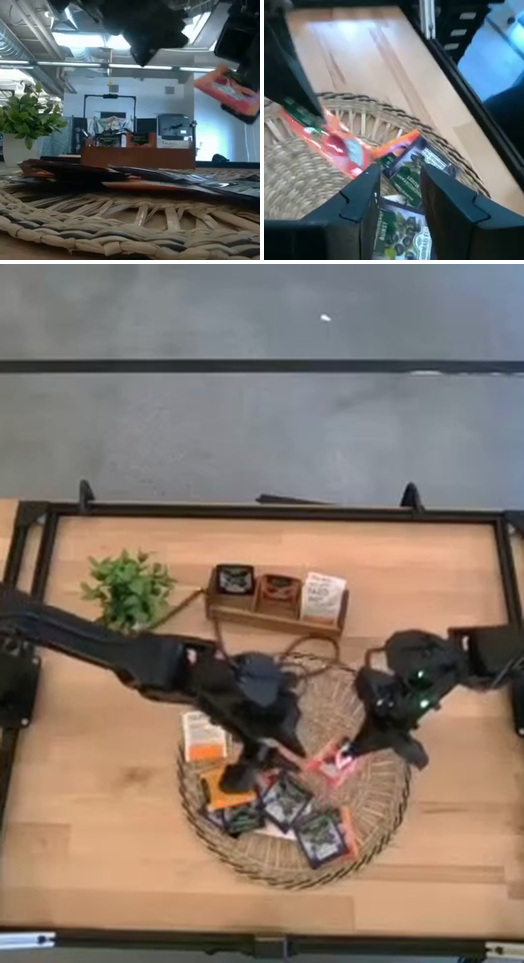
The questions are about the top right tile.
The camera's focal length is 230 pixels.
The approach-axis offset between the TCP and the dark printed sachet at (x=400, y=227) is 8.3cm.
